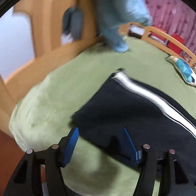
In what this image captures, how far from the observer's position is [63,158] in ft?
0.203

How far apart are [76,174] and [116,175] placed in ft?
0.213

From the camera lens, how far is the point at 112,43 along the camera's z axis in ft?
1.494

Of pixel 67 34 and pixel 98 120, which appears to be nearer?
pixel 98 120

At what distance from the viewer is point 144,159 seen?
5.8 cm

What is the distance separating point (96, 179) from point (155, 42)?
1.194 metres

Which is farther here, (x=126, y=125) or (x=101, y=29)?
(x=101, y=29)

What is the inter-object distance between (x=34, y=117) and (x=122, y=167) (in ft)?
0.601

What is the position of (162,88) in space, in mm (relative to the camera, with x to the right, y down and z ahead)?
(264, -43, 311)

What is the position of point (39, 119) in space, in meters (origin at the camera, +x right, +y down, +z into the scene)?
(-0.111, 0.038, 0.146)

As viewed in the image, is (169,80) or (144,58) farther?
(144,58)

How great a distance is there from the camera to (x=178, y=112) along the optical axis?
0.687 ft

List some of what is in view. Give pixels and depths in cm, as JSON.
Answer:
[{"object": "wooden bed rail", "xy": [45, 60], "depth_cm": 25.4}, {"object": "light blue plush blanket", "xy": [117, 30], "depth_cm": 41.3}]

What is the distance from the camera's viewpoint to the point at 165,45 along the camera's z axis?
1.244m

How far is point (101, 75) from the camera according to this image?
287mm

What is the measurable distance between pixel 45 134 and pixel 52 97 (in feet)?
0.276

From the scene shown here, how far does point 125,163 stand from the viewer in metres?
0.124

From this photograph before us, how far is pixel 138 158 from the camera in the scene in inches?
2.36
